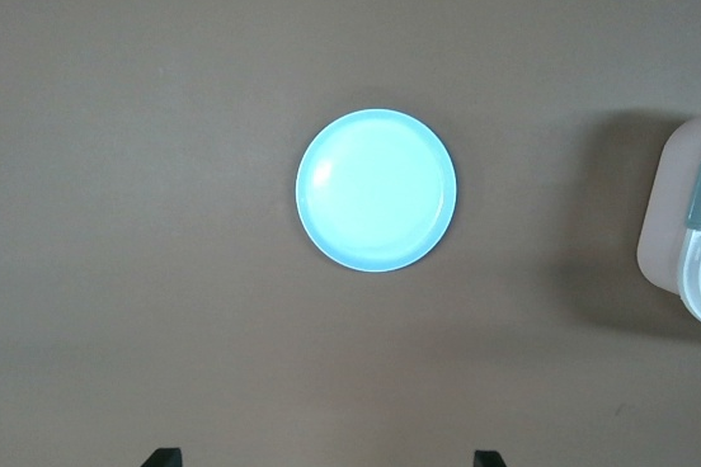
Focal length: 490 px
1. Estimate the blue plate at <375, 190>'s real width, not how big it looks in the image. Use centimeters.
18.5cm or so.
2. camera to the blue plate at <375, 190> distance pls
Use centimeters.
It's roughly 58.4cm from the lens.
